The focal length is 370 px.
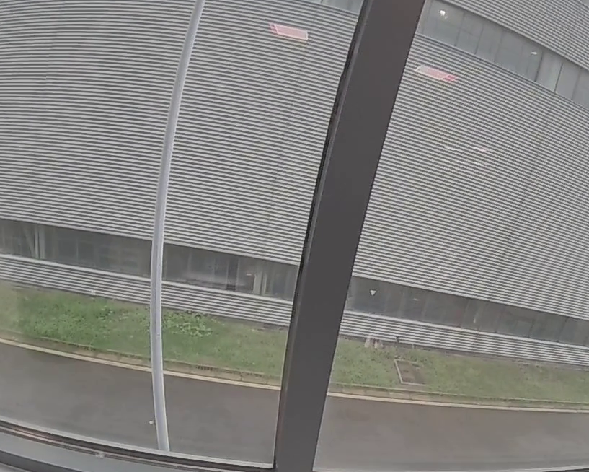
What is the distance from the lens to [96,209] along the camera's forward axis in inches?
27.49

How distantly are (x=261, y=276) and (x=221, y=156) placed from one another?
21.7cm

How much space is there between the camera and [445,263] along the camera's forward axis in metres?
0.670

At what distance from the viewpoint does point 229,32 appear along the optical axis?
620 mm

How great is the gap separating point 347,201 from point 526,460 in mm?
888

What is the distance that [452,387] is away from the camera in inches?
28.76

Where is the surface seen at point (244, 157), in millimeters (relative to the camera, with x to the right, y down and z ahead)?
(-85, -131, 661)

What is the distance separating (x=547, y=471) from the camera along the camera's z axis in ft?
2.510

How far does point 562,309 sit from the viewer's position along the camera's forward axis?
66.8cm

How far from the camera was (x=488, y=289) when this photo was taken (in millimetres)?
675

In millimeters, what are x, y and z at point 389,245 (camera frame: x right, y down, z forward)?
(169, 15, 669)

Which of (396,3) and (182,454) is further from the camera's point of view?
(182,454)

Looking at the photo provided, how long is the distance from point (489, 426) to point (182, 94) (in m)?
0.960

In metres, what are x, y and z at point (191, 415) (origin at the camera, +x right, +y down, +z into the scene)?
(-0.243, 0.375, 0.782)

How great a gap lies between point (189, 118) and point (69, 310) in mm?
445

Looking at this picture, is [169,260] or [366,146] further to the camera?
[169,260]

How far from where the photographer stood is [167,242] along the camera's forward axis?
702mm

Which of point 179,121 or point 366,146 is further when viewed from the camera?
point 179,121

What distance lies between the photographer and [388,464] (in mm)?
789

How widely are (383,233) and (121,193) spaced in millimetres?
472

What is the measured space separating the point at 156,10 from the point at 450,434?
41.55 inches
